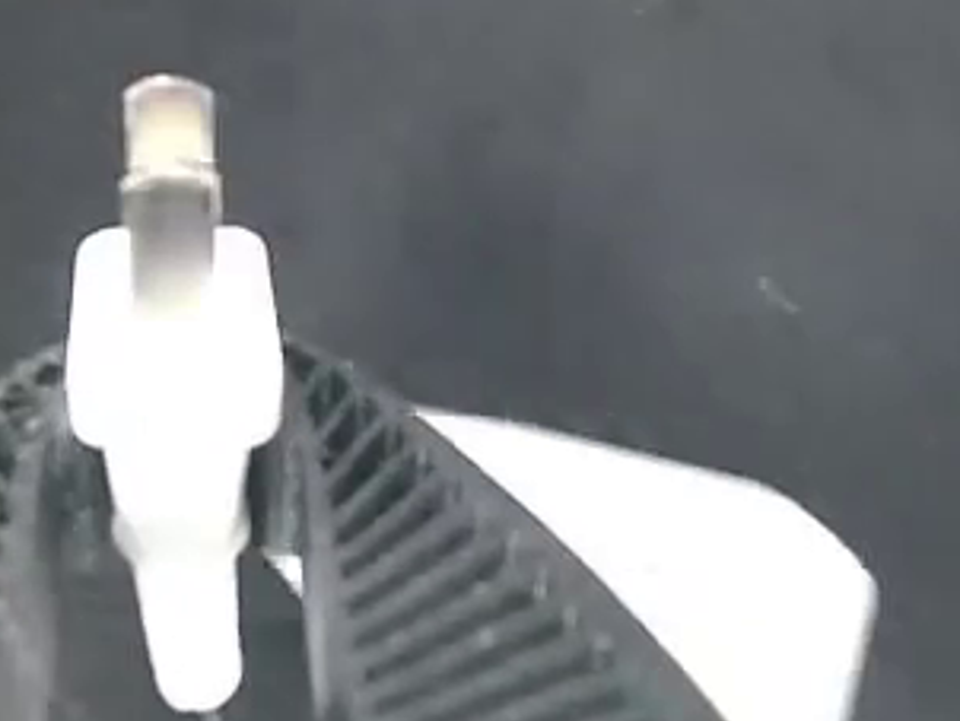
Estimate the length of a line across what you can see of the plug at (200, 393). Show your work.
Real span ~ 1.8 cm
Endpoints: (68, 393), (281, 393)
Apparent span = 281 - 68 = 213 px
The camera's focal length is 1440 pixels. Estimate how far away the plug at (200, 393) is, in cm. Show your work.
Depth = focal length * real span / apparent span = 1440 * 1.8 / 213 = 12.2 cm
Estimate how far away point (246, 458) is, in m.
0.122
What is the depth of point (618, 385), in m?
0.162
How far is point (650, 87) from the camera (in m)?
0.161
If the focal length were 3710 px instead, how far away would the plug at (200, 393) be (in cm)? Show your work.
Depth = focal length * real span / apparent span = 3710 * 1.8 / 213 = 31.4 cm
